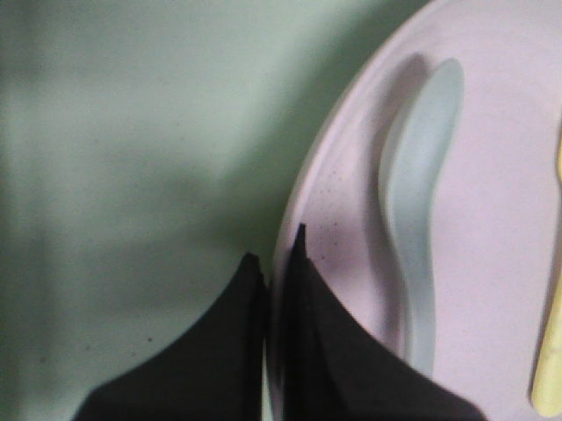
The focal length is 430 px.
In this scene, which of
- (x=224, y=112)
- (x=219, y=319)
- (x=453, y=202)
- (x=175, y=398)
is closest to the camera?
(x=175, y=398)

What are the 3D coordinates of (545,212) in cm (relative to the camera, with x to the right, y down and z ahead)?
(12.5, 1.0, 20.5)

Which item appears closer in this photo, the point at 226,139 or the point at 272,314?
the point at 272,314

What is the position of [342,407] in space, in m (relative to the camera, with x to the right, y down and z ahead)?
(0.008, 0.029, 0.058)

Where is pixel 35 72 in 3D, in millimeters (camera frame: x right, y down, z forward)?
(-64, -31, 112)

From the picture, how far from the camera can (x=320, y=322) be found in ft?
0.272

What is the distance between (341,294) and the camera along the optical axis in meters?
0.153

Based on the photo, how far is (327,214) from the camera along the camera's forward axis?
14.6cm

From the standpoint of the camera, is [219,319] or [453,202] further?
[453,202]

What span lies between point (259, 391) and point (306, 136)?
8.7 cm

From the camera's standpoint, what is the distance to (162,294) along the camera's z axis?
5.21 inches

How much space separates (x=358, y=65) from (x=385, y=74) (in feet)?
0.052

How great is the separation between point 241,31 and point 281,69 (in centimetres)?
1.8

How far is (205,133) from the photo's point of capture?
135 millimetres

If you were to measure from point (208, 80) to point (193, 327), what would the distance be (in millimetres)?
81

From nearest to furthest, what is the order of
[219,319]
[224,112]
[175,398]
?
[175,398] → [219,319] → [224,112]

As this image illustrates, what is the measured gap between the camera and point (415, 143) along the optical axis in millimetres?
152

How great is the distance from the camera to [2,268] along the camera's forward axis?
4.45 inches

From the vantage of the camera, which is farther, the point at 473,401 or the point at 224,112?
the point at 473,401

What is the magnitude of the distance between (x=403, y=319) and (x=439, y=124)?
75 millimetres

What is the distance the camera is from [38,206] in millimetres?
114

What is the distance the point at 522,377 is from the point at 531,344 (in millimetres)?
16

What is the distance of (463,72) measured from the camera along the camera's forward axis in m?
0.161
